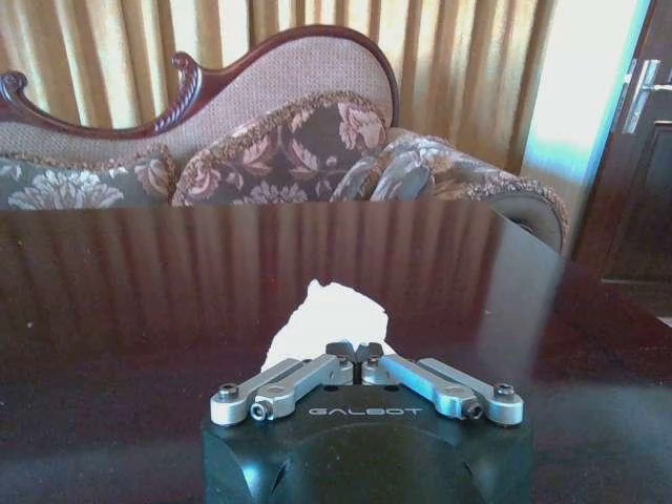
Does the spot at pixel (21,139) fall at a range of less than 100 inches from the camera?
Yes

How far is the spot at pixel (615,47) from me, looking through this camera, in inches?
It's roughly 56.8 inches from the lens.

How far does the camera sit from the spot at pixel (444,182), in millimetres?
Looks like 1013 millimetres.

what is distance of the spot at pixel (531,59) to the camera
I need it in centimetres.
I'd say 218.2 centimetres.

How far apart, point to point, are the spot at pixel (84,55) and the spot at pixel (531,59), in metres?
Straight line: 2.214 metres.

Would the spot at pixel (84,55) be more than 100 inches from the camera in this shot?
No

